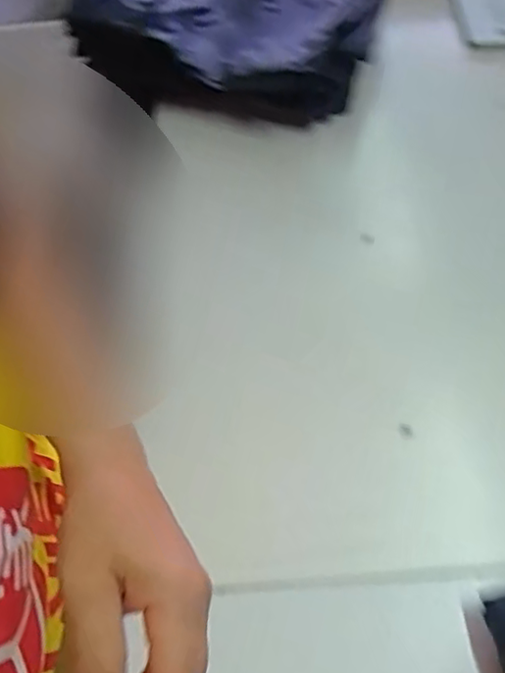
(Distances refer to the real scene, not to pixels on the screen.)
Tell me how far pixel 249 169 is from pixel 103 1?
0.904 ft

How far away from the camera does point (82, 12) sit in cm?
80.1

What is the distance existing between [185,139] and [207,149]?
33 millimetres

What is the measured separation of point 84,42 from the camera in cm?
83.1

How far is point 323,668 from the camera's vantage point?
0.429 m

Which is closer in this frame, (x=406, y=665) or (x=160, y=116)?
(x=406, y=665)

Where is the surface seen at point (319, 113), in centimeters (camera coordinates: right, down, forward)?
(8.8, -29.0, 77.8)

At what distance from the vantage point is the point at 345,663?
16.86 inches

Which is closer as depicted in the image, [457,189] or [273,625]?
[273,625]

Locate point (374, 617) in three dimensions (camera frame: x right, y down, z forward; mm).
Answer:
(92, 212, 440)

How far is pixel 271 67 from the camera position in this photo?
0.748 m

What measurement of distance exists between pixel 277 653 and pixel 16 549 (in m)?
0.238

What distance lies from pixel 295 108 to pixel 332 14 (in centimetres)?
14.5

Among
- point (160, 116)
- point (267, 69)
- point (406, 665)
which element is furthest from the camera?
point (160, 116)

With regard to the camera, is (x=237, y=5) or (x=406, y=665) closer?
(x=406, y=665)

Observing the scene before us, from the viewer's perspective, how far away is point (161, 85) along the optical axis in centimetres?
80.9

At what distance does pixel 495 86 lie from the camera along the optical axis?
0.868 metres

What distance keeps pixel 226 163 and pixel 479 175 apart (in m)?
0.354

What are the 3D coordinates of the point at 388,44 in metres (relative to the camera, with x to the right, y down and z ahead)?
(0.201, -0.427, 0.872)

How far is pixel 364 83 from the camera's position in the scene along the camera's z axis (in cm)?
78.2

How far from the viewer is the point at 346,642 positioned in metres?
0.435

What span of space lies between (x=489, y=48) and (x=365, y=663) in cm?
81.6

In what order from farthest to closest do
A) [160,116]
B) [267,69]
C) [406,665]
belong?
[160,116] > [267,69] > [406,665]
